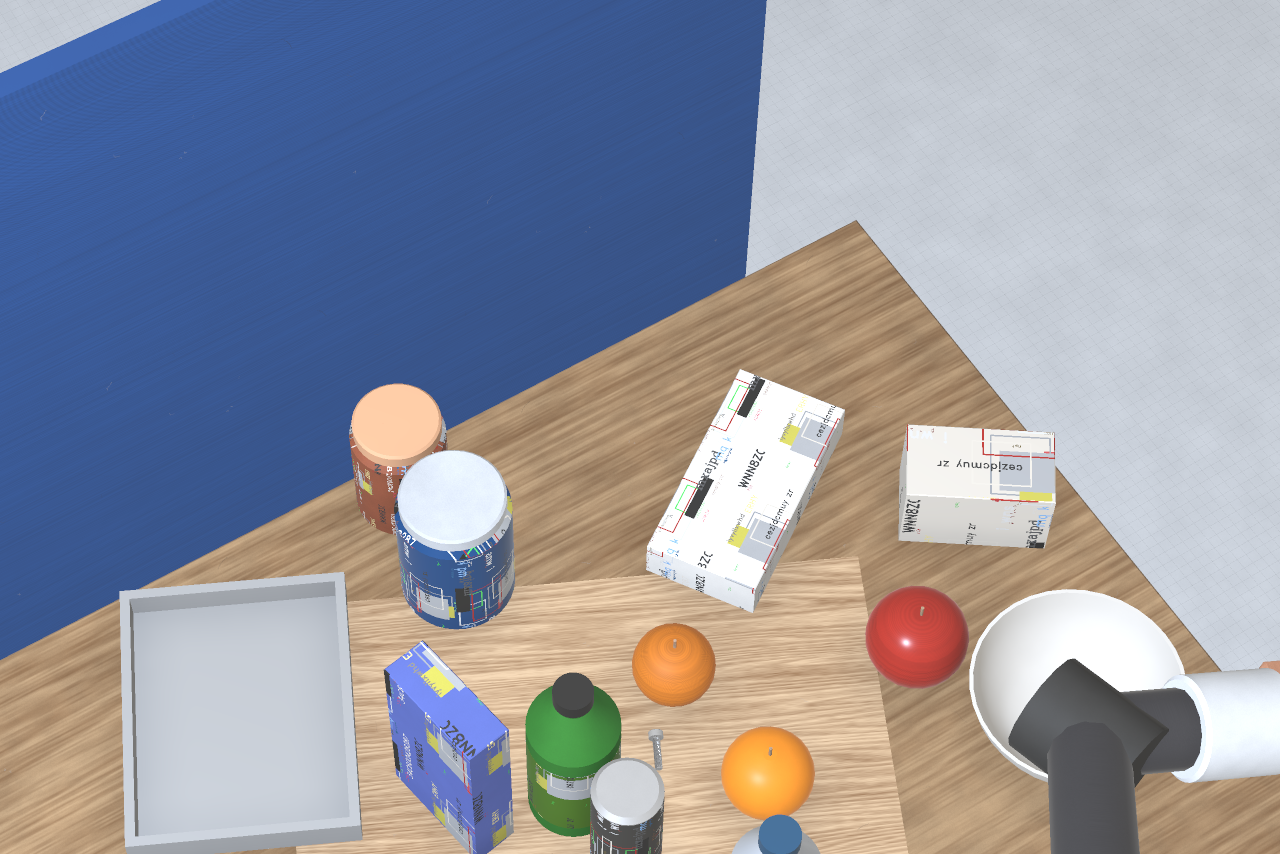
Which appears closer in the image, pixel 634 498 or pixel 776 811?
pixel 776 811

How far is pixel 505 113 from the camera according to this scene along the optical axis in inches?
99.41

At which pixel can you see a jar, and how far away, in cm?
[391,445], 236.9 cm

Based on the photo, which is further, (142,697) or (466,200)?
(466,200)

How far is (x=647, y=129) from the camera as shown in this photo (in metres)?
2.665

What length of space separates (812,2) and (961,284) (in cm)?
43.2

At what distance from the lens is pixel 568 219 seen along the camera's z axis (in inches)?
106.48

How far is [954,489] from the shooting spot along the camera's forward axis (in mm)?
2409

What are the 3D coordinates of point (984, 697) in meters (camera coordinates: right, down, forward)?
(0.263, 0.207, 2.361)

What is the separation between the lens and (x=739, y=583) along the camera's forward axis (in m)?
2.401

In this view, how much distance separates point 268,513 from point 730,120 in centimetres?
54.9

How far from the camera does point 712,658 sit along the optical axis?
7.746 feet

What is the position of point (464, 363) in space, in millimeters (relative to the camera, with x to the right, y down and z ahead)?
(-159, -57, 2793)

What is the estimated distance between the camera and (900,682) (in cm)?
236.4

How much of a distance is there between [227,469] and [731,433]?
0.493m

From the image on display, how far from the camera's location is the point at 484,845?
230.3 cm

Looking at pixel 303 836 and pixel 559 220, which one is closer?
pixel 303 836

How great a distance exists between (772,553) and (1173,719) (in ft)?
1.493

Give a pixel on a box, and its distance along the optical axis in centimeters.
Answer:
(977, 486), 241.1 centimeters
